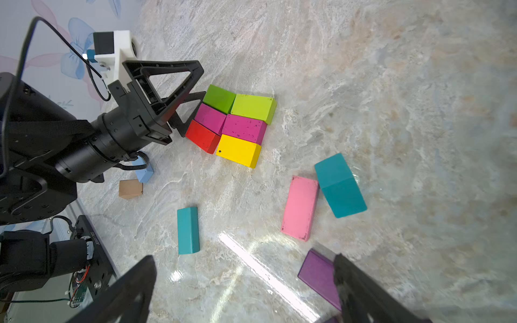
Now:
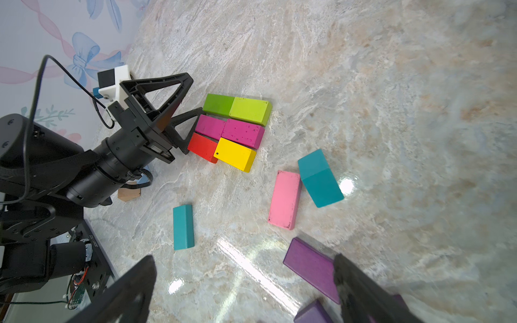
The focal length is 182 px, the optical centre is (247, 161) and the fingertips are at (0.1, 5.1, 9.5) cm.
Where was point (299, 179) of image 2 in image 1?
[317, 186]
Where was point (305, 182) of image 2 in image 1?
[324, 190]
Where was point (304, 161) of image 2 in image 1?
[323, 166]
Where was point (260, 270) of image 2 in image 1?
[271, 281]
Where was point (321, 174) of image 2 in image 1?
[343, 182]
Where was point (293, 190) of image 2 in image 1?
[310, 199]
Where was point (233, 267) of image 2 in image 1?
[242, 276]
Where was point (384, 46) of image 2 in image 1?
[419, 38]
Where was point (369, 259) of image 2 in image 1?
[395, 278]
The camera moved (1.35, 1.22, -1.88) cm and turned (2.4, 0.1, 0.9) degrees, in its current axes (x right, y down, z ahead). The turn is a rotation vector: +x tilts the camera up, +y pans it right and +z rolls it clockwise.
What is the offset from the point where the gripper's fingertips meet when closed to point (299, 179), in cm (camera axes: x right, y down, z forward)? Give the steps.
Match in image 1: (317, 186)
Lens distortion: small
Without the rotation = (317, 186) rotated by (-2.4, -0.1, -0.9) degrees = (318, 193)
Parallax in x = 318 − 299 = 19 px
Pixels from centre = 318 − 247 = 71 px
Depth = (focal length × move right − pixels from centre × move ahead) / parallax = (182 × 1.35 − 71 × (-1.88)) / 19 = (245.7 − (-133.48)) / 19 = 379.18 / 19 = 20.0 cm
Right of the camera ≈ 5.8 cm
Down from the camera ≈ 1.8 cm
From the fingertips = (right, down, depth) − fingertips = (5.8, 1.8, 20.0) − (0.1, 5.1, 9.5) = (5.7, -3.3, 10.5) cm
Between the fingers? no
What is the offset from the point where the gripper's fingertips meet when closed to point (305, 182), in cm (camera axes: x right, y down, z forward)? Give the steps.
Match in image 1: (324, 190)
Lens distortion: small
Without the rotation = (324, 190) rotated by (-2.4, -0.1, -0.9) degrees = (325, 197)
Parallax in x = 325 − 305 = 20 px
Pixels from centre = 325 − 247 = 78 px
Depth = (focal length × move right − pixels from centre × move ahead) / parallax = (182 × 1.35 − 78 × (-1.88)) / 20 = (245.7 − (-146.64)) / 20 = 392.34 / 20 = 19.6 cm
Right of the camera = (x − centre x) × depth / focal length = (305 − 247) × 19.6 / 182 = 6.2 cm
Down from the camera = (y − centre y) × depth / focal length = (182 − 161) × 19.6 / 182 = 2.3 cm
From the fingertips = (right, down, depth) − fingertips = (6.2, 2.3, 19.6) − (0.1, 5.1, 9.5) = (6.1, -2.8, 10.1) cm
Between the fingers? no
